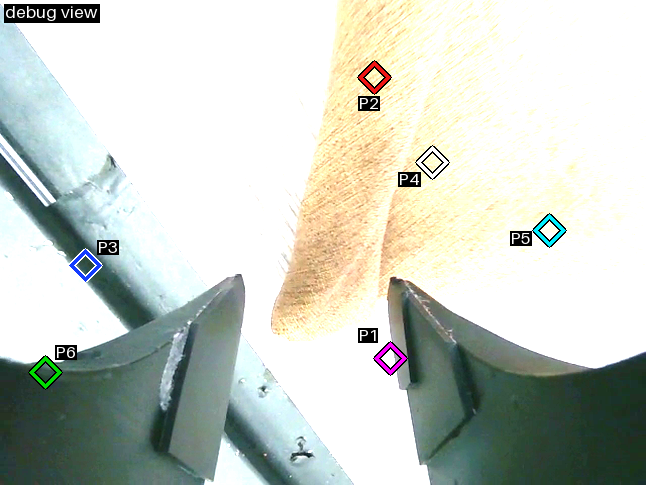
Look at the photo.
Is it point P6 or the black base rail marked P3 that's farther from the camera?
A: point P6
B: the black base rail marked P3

B

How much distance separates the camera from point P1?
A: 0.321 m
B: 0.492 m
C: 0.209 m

C

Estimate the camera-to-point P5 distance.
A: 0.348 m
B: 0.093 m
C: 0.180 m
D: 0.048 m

C

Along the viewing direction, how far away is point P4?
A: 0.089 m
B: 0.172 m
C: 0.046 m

B

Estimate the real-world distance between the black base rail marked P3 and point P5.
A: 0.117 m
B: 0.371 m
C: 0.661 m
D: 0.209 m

D

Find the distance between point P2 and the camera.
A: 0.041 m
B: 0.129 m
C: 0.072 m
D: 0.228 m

B

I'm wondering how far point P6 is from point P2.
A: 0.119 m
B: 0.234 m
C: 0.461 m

A

